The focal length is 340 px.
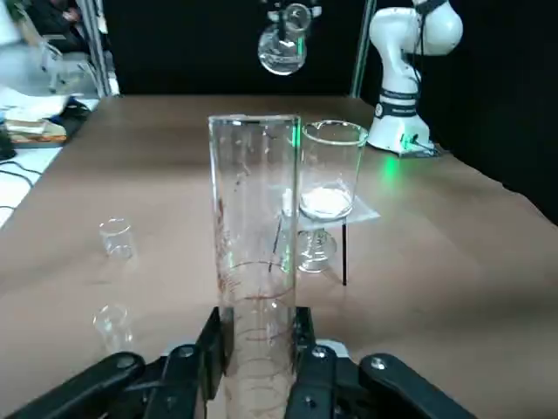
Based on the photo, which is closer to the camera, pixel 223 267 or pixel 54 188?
pixel 223 267

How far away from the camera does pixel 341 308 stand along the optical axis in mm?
521

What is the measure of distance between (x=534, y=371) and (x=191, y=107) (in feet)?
4.308

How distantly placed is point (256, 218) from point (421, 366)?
1.405ft

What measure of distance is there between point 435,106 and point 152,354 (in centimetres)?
114.0

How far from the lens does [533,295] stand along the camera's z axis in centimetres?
56.9

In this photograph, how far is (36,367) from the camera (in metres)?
0.411

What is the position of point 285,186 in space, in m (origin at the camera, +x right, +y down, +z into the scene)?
(0.002, -0.010, 0.118)

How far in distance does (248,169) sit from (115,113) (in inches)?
52.48

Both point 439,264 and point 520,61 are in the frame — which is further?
point 520,61

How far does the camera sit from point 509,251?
670mm

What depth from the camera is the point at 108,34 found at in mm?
1310

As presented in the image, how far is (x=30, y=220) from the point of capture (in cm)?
66.1

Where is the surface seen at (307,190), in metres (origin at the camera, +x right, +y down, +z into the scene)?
(0.039, -0.034, 0.496)

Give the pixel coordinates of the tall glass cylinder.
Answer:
(257,253)

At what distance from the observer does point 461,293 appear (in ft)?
1.845

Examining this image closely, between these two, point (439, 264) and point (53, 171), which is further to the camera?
point (53, 171)

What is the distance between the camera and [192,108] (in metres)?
1.349
